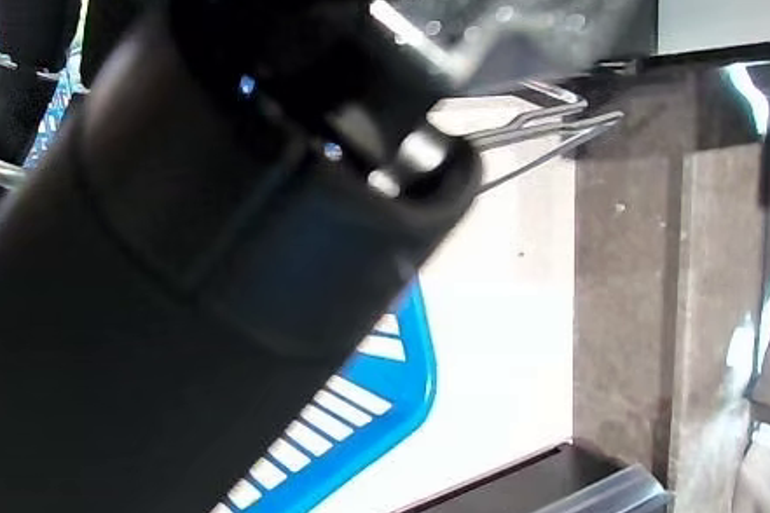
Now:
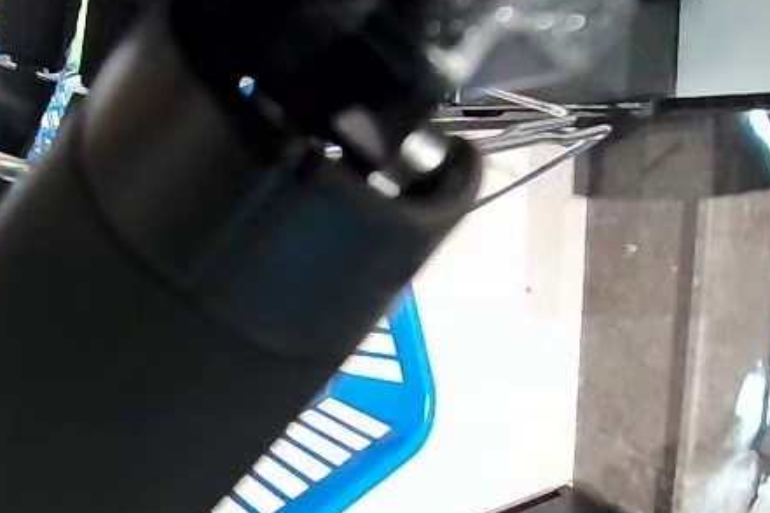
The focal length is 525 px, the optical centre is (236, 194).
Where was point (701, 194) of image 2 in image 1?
[685, 150]
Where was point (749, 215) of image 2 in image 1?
[733, 169]
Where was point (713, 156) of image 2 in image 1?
[695, 111]
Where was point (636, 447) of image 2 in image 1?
[632, 401]
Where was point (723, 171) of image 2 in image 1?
[706, 126]
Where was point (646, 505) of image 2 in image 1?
[644, 455]
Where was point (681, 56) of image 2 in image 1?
[661, 14]
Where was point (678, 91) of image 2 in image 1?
[659, 49]
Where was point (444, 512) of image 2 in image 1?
[448, 471]
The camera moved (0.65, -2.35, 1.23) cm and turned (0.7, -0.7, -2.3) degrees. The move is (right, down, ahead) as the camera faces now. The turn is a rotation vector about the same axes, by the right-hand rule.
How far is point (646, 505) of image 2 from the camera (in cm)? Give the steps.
Match in image 1: (644, 455)
Lens distortion: small
Without the rotation = (644, 455) rotated by (-0.7, 0.7, 2.3) degrees = (646, 482)
Shift in y = 482 - 505 = -23 px
Pixels from centre = 482 - 194 = 288 px
Depth = (focal length * move down - pixels from centre * move ahead) / shift = (525 * (-2.35) - 288 * 1.23) / (-23) = (-1233.75 - 354.24) / (-23) = -1587.99 / (-23) = 69.0 cm
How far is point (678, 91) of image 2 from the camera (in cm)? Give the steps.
Match in image 1: (659, 49)
Lens distortion: small
Without the rotation = (659, 49) rotated by (-0.7, 0.7, 2.3) degrees = (674, 72)
Shift in y = 72 - 91 = -19 px
Pixels from centre = 72 - 194 = -122 px
Depth = (focal length * move down - pixels from centre * move ahead) / shift = (525 * (-2.35) - (-122) * 1.23) / (-19) = (-1233.75 - (-150.06)) / (-19) = -1083.69 / (-19) = 57.0 cm
